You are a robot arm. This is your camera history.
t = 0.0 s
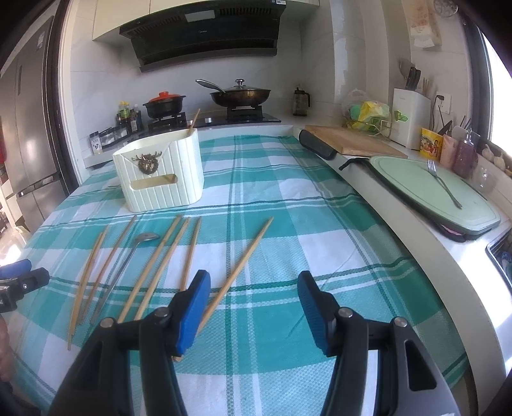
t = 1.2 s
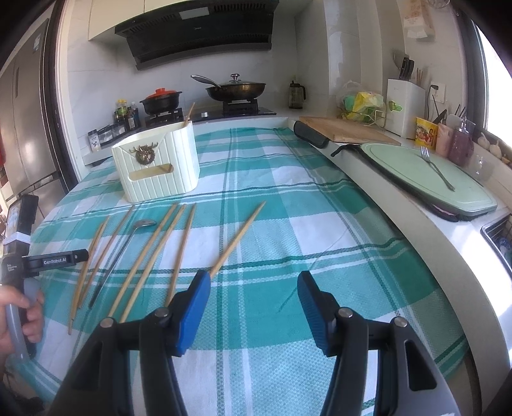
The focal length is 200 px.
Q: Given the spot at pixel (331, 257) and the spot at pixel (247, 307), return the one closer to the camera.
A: the spot at pixel (247, 307)
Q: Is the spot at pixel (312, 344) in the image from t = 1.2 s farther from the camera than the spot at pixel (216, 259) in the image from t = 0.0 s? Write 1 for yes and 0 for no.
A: 0
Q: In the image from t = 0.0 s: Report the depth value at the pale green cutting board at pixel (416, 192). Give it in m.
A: 0.224 meters
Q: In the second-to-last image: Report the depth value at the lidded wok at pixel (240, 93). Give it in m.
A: 0.787 meters
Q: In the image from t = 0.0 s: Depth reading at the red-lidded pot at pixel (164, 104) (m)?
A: 0.820 meters
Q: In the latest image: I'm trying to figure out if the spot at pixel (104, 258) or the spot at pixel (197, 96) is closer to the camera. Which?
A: the spot at pixel (104, 258)
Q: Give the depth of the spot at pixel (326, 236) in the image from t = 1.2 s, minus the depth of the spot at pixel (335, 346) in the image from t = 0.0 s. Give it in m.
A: 0.188 meters
